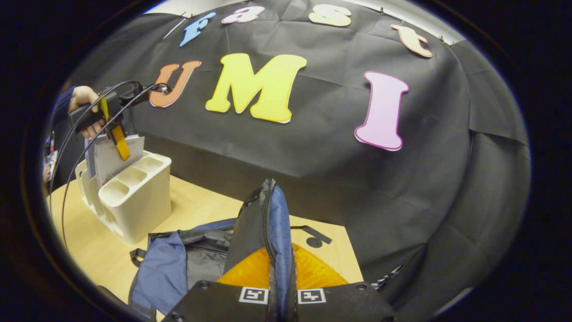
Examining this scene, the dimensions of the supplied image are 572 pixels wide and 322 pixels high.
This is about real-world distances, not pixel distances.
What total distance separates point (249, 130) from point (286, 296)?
548 mm

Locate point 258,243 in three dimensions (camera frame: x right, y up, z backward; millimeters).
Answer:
(-23, -79, -120)

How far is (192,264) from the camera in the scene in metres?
0.237

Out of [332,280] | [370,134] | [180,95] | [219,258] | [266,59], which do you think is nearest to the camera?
[332,280]

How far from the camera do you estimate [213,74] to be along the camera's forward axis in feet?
1.788

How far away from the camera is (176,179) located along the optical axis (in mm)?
627

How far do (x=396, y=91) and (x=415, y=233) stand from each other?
62.0 centimetres

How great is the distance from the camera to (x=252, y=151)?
55.3 cm

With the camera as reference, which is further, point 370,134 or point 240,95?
point 240,95

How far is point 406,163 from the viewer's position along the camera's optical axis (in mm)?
449

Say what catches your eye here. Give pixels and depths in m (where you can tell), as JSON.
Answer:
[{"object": "wooden table", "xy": [197, 210], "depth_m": 0.463}, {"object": "blue schoolbag", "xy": [164, 271]}]

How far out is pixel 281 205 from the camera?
147 mm

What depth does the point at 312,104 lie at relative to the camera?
1.617 ft

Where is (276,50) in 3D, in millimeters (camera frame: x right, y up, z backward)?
(-37, 489, -490)

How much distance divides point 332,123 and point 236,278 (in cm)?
49.3

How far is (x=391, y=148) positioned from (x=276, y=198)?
42.6cm

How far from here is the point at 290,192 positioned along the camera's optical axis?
1.839 feet

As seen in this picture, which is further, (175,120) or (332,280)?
(175,120)
